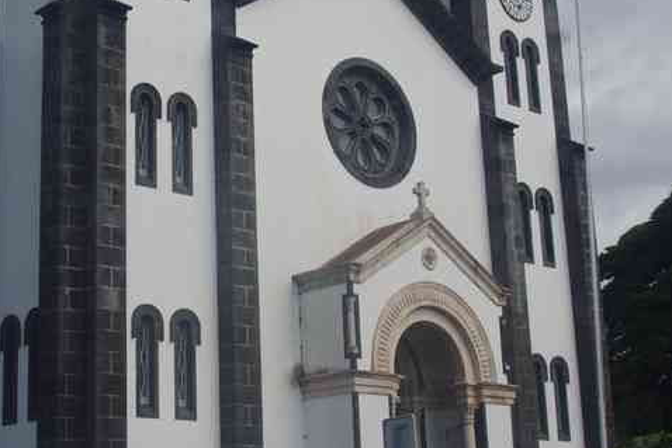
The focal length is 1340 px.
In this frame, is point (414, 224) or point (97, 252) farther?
point (414, 224)

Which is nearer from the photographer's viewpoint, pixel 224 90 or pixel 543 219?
pixel 224 90

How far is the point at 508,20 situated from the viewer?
3315 cm

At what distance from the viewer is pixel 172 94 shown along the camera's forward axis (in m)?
23.8

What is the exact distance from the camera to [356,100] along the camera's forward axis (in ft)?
91.3

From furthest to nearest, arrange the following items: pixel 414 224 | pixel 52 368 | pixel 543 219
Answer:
pixel 543 219
pixel 414 224
pixel 52 368

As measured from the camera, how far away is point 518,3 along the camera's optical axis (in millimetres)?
33530

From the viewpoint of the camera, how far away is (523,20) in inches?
1322

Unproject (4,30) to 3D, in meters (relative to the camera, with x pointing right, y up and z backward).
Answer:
(-6.27, 3.67, -24.97)

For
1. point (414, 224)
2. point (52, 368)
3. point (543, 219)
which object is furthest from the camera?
point (543, 219)

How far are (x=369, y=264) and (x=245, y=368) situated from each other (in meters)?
3.15

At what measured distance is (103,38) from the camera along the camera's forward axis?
2261 cm

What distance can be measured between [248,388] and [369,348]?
2.42 m

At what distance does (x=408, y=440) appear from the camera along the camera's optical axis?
14471 mm

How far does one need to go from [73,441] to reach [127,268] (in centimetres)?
301

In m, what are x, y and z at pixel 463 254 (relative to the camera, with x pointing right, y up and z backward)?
(2.52, -0.61, -27.18)

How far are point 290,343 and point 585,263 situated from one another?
1043 centimetres

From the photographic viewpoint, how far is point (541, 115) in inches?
1309

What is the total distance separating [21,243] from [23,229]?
0.25 metres

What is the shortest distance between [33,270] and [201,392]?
3573 millimetres

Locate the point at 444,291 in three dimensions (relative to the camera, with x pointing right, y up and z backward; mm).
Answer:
(2115, -1312, -26624)

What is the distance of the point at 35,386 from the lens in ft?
71.7

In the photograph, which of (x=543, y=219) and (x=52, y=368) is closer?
(x=52, y=368)
